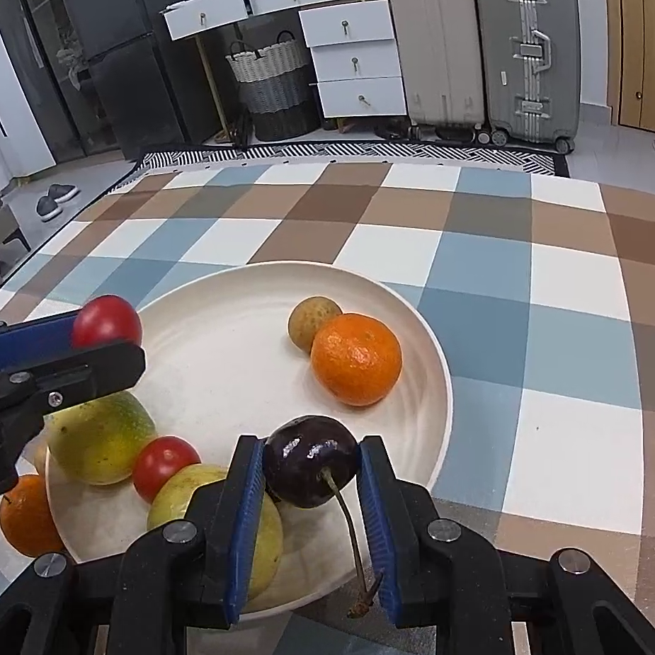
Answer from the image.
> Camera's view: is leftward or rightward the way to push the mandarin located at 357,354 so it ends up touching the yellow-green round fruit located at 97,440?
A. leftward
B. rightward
A. leftward
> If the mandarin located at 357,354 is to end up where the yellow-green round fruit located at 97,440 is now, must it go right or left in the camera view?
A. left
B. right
A. left
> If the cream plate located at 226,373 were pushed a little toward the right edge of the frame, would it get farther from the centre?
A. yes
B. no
B. no
